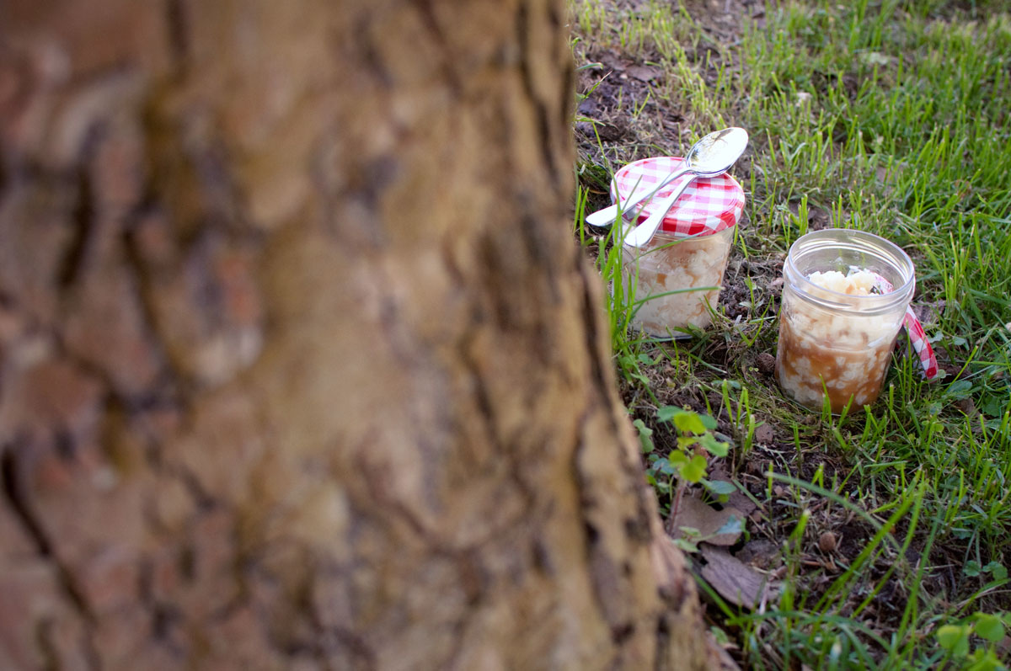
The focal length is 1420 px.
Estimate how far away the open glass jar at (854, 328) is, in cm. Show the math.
Edges: (838, 229), (838, 413)
Physical size parallel to the image plane: about 12.0 cm
Size in pixels = 413 - 229 = 184 px
Depth = focal length * physical size / size in pixels = 1420 * 12.0 / 184 = 92.6 cm
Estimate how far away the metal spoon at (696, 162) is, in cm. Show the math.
Edges: (601, 226), (743, 128)
Physical size parallel to the image plane: about 11.7 cm
Size in pixels = sqrt((743 - 601)^2 + (226 - 128)^2) = 173 px
Depth = focal length * physical size / size in pixels = 1420 * 11.7 / 173 = 96.0 cm
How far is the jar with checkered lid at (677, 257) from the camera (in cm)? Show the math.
Edges: (675, 156), (675, 336)
Physical size parallel to the image plane: about 12.3 cm
Size in pixels = 336 - 156 = 180 px
Depth = focal length * physical size / size in pixels = 1420 * 12.3 / 180 = 97.0 cm
